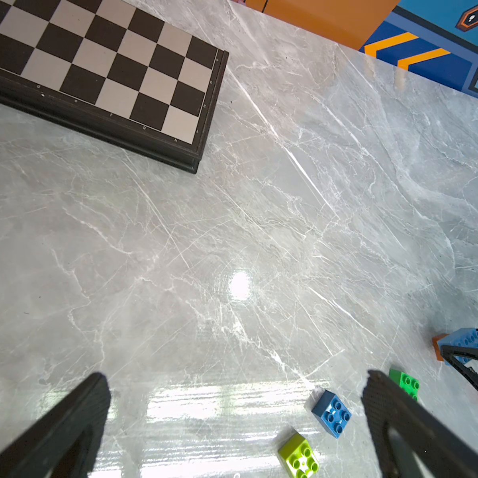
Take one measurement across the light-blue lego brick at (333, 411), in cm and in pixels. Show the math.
True span ~ 3.4 cm
Edge pixels: (322, 425), (341, 402)
Apparent span = sqrt((341 - 322)**2 + (425 - 402)**2) = 30 px
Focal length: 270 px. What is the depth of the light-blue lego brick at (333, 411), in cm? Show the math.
Distance = focal length * true span / apparent span = 270 * 3.4 / 30 = 30.6 cm
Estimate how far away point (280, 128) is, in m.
0.407
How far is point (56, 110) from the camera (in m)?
0.286
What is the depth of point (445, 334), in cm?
41.8
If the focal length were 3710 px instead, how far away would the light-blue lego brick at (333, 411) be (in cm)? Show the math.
Distance = focal length * true span / apparent span = 3710 * 3.4 / 30 = 420.5 cm
